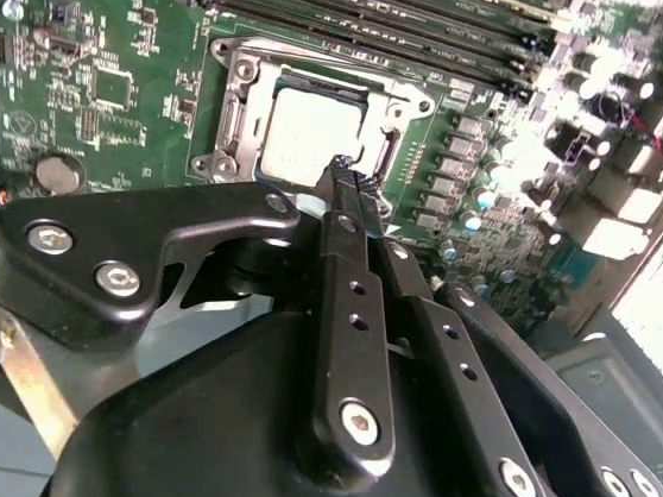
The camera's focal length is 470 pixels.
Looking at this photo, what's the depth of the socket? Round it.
21 centimeters
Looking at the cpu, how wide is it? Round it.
4 centimeters
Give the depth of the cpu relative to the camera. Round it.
21 centimeters
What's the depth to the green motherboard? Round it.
21 centimeters
